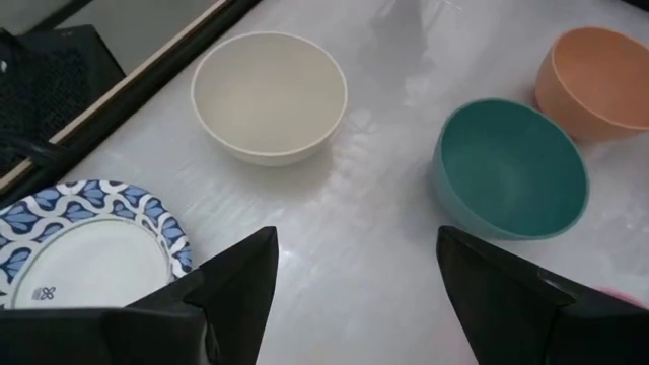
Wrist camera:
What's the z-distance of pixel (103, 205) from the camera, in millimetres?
310 mm
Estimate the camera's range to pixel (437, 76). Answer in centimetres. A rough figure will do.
45 cm
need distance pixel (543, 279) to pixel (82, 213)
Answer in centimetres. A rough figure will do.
37 cm
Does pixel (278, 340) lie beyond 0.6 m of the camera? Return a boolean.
False
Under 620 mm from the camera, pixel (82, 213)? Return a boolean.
True
